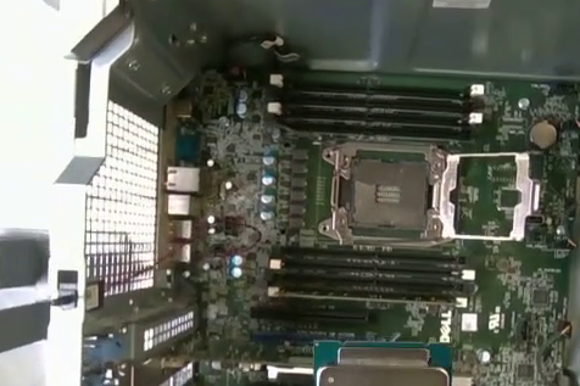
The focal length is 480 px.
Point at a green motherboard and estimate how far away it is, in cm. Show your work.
Pixel: (385, 207)
Edge pixels: (196, 264), (568, 259)
Apparent span = √((568 - 196)² + (264 - 259)²) = 372 px
True span ≈ 28.7 cm
Depth = focal length · true span / apparent span = 480 · 28.7 / 372 = 37.0 cm
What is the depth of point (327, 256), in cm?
37.0
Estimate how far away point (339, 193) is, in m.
0.369
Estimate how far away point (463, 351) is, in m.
0.376
